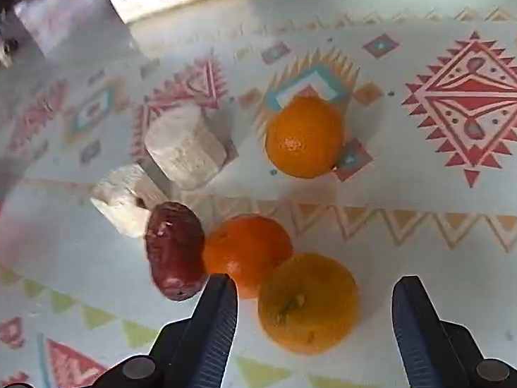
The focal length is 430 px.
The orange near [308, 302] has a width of thirty-two millimetres.
